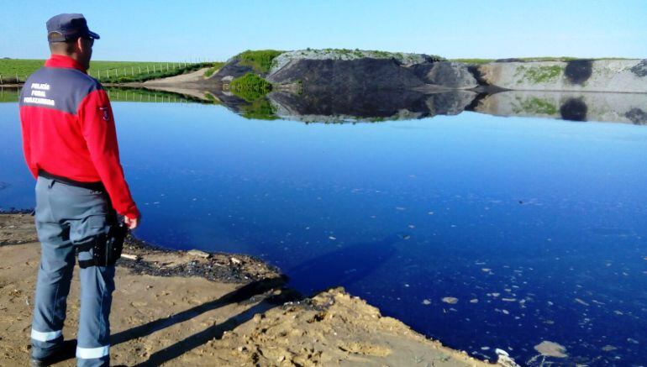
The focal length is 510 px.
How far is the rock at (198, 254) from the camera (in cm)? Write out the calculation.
Edges: (187, 251), (210, 256)
True span ~ 29.8 cm
Apparent span = sqrt((210 - 187)**2 + (256 - 251)**2) = 24 px
Distance = focal length * true span / apparent span = 510 * 29.8 / 24 = 633.2 cm
